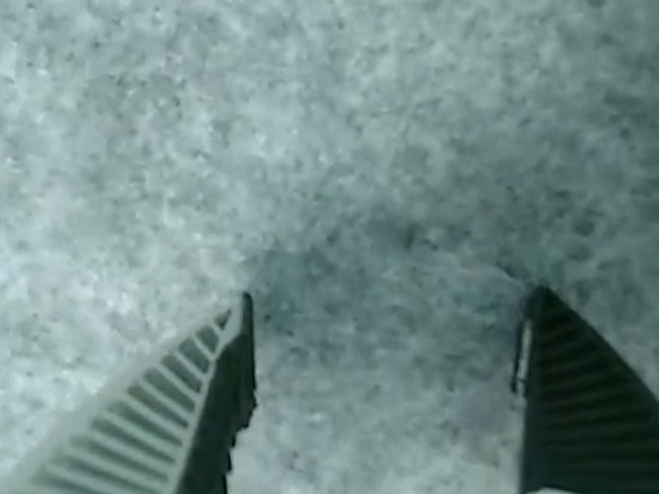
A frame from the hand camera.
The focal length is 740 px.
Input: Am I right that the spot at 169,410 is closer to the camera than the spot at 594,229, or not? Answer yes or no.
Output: Yes.
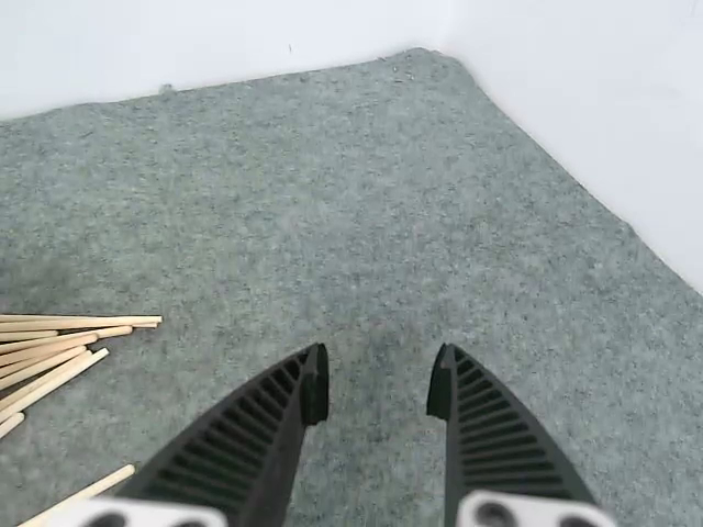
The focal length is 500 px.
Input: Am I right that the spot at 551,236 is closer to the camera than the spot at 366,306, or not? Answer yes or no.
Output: No.
